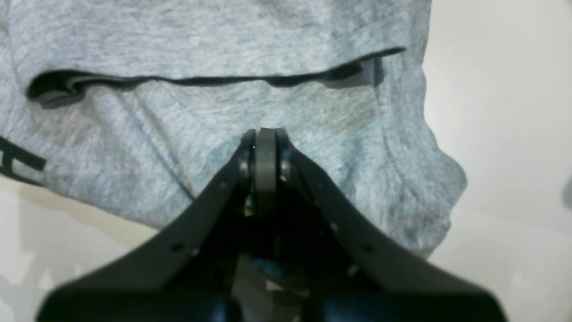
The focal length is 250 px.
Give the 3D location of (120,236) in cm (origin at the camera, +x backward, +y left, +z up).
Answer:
(-13.3, 9.0, -4.1)

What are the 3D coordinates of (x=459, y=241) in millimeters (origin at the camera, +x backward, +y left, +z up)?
(-147, -105, -49)

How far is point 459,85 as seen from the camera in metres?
0.148

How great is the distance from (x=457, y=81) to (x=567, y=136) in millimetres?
84

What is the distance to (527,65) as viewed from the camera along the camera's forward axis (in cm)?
15.1

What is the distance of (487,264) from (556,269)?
0.160 ft

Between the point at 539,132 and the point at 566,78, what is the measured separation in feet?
0.133

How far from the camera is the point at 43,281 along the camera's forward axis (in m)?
0.131

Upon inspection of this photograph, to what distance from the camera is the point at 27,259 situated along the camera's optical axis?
0.130m

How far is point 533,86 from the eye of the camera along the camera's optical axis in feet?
0.498

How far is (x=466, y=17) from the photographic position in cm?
14.8

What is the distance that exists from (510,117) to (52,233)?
275 millimetres

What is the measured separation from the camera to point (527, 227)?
0.150 m

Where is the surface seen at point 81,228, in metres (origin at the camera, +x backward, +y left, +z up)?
(-0.132, 0.112, -0.036)

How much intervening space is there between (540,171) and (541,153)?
0.011 metres

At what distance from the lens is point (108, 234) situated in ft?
0.436

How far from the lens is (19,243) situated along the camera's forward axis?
0.130 metres

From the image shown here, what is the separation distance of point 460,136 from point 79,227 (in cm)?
22.5
